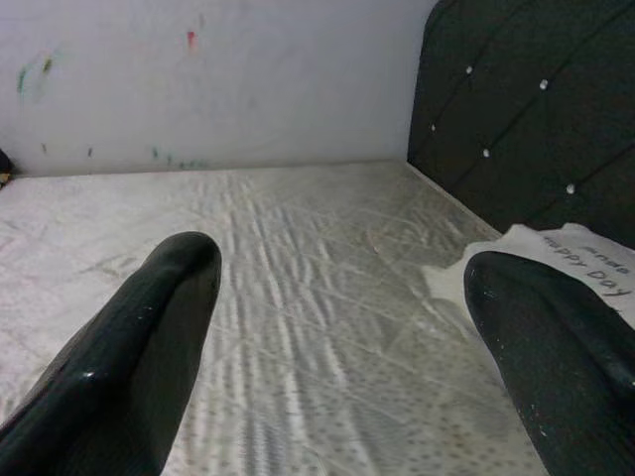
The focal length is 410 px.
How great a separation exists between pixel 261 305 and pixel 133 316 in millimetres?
684

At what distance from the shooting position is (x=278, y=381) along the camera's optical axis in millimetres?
590

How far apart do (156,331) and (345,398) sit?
0.551 m

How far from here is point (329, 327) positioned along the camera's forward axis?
2.281 ft

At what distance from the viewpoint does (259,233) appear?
966mm

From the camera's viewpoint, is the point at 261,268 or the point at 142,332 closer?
the point at 142,332

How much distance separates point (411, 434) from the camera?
0.525m

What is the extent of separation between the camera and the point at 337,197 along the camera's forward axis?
116.2 cm

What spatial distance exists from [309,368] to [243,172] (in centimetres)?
84.5

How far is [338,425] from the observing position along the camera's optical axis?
53.0 centimetres

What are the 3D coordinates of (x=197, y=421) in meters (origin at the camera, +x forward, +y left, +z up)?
(0.525, 0.160, -0.244)

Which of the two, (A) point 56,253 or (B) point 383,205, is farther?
(B) point 383,205

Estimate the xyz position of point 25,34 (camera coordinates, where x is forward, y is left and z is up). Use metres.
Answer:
(1.069, 0.781, 0.537)

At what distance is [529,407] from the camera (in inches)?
3.14

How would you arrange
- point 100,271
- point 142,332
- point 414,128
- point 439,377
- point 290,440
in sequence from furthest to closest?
1. point 414,128
2. point 100,271
3. point 439,377
4. point 290,440
5. point 142,332

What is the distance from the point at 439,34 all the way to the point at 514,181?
0.537 meters

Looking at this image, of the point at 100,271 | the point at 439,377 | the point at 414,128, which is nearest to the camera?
the point at 439,377

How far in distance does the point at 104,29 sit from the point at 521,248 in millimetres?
1180

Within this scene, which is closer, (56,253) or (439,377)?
(439,377)

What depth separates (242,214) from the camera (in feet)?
3.429

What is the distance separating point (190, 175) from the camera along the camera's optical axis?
1.271 meters

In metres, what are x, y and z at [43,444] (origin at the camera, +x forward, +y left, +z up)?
(0.050, 0.034, -0.026)

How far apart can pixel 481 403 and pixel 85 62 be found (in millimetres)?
1275
